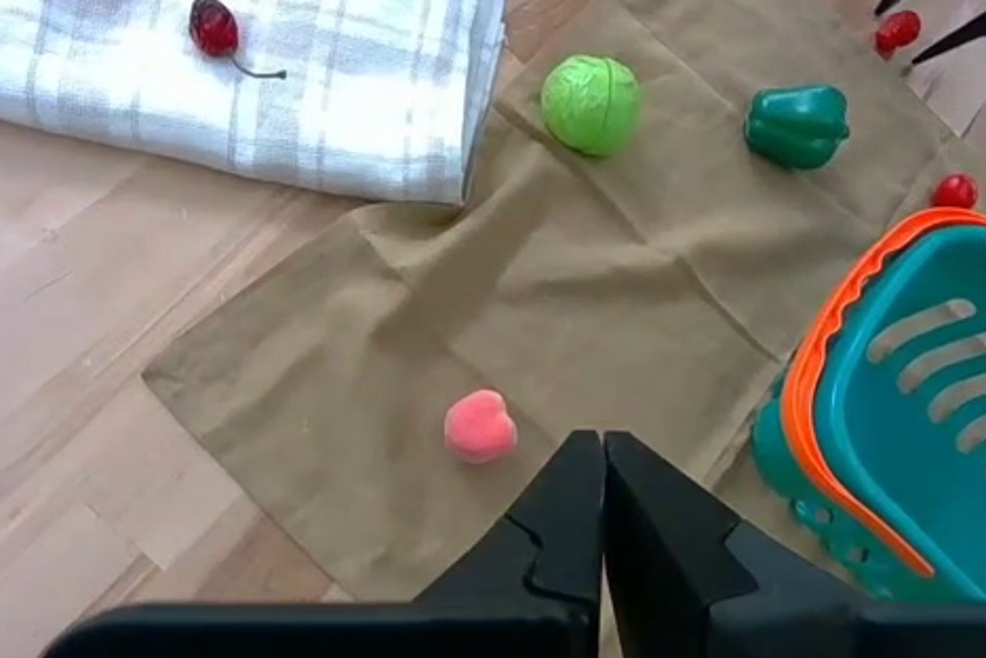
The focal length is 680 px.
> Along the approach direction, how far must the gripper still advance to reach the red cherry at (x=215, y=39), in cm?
22.8
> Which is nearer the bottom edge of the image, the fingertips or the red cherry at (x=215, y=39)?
The fingertips
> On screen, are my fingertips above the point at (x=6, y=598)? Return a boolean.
True
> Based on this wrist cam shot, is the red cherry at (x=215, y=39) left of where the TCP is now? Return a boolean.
True
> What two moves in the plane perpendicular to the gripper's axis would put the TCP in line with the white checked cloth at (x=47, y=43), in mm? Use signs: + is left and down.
220, -78
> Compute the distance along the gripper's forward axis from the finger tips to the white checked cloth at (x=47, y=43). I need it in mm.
209
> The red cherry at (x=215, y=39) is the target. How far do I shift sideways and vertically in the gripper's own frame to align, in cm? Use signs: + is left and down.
15.8, -8.1
